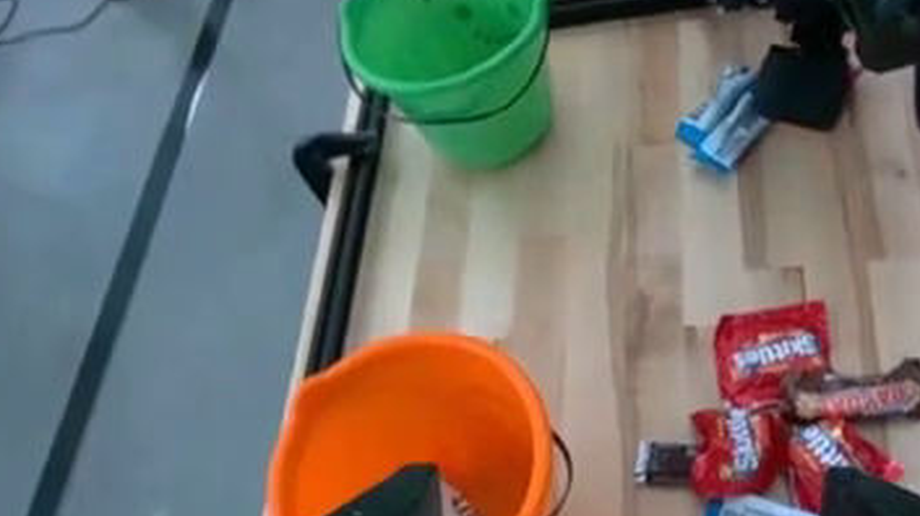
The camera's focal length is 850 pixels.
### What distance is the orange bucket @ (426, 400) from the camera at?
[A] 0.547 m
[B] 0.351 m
[A]

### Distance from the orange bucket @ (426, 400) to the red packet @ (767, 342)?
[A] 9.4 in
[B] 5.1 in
[A]

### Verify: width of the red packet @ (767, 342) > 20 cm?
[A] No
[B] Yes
[A]

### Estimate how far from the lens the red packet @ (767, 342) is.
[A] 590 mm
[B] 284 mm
[A]

